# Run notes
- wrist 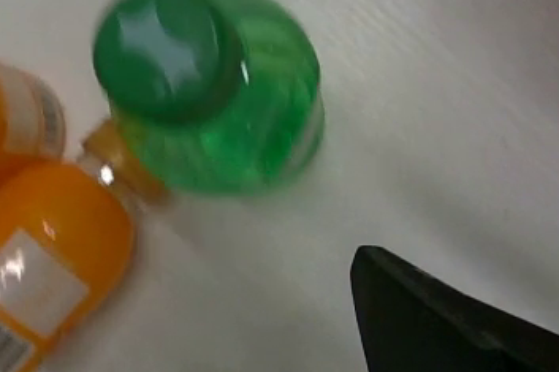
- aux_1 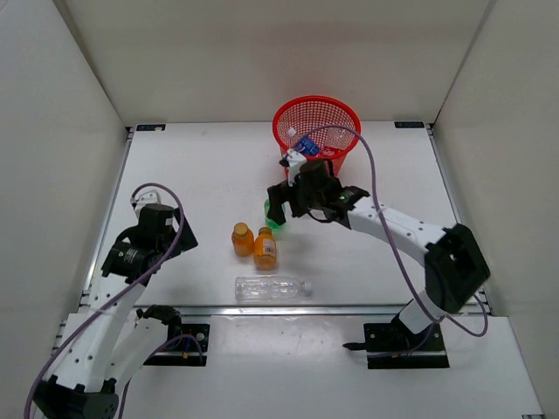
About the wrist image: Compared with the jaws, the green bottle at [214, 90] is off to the right.
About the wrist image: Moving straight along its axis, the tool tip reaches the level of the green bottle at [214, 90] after four centimetres.
